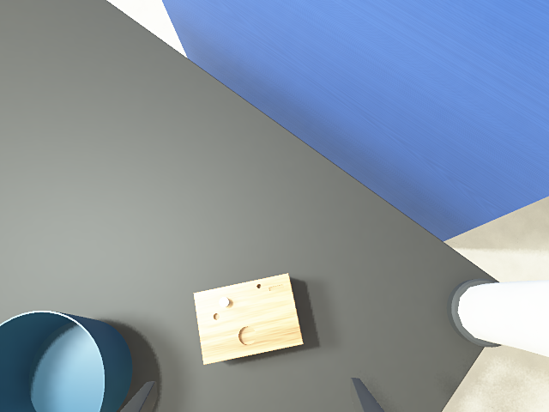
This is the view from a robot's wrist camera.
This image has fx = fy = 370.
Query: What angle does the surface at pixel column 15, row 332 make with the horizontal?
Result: 83°
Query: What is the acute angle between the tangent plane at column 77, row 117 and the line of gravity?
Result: 90°
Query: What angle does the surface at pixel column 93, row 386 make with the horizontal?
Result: 0°
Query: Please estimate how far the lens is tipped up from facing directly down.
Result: 15°
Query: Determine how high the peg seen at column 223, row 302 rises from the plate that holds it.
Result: 0.012 m
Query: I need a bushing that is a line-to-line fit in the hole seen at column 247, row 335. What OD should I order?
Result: 0.023 m
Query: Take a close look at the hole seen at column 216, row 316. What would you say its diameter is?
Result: 0.008 m
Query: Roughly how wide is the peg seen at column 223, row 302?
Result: 0.012 m
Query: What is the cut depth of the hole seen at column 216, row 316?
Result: 0.006 m
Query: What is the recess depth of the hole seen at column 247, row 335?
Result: 0.008 m
